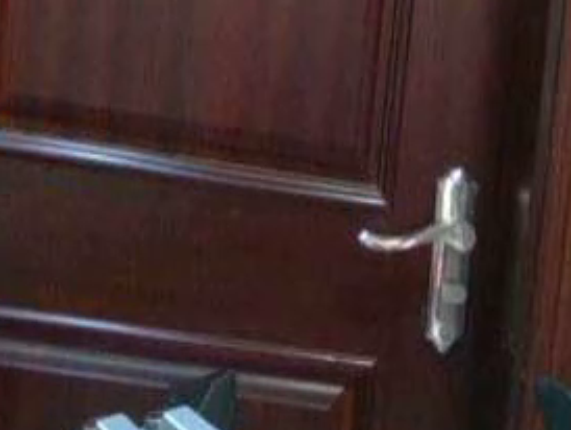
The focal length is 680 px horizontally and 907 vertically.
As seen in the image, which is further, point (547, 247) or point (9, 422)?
point (9, 422)

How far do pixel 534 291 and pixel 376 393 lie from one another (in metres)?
0.201

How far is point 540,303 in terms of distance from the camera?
608 mm

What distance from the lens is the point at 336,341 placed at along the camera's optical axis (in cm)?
73.0

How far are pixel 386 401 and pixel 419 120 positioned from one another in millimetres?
231

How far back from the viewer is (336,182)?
71.5 cm

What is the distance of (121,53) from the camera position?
711 mm

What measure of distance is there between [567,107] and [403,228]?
0.199 meters

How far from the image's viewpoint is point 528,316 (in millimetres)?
620

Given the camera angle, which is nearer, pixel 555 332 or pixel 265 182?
pixel 555 332

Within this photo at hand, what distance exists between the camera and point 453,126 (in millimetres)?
704

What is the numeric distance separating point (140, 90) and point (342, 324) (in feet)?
0.916

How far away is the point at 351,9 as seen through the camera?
698 millimetres

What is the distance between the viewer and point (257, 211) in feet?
2.360

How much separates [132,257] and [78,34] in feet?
0.590

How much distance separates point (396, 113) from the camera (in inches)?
27.80

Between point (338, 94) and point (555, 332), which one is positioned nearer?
point (555, 332)

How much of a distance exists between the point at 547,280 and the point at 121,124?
1.436 feet

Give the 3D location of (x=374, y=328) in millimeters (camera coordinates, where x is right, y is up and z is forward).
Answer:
(98, -91, 727)

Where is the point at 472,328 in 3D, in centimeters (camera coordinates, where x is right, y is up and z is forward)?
(20.2, -9.1, 71.7)

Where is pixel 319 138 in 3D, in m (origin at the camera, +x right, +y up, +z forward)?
(0.039, 0.061, 0.712)
